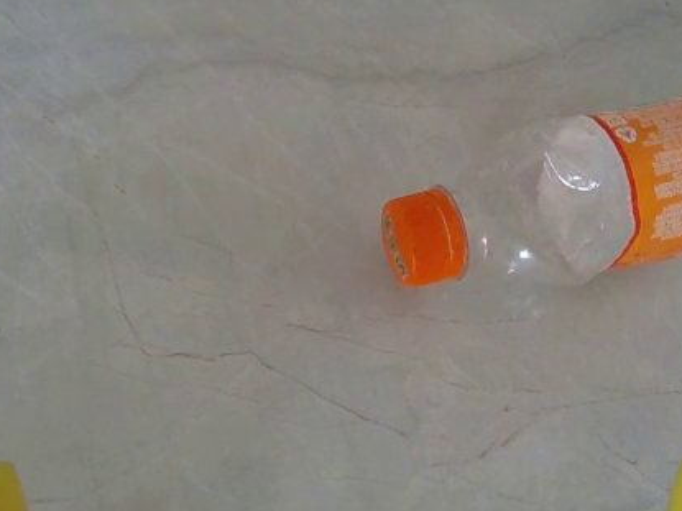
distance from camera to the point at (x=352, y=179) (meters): 0.250
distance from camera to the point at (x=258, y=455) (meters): 0.210
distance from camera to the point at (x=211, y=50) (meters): 0.259
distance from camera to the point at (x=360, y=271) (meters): 0.237
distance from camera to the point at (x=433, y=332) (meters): 0.234
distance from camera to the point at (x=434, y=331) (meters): 0.234
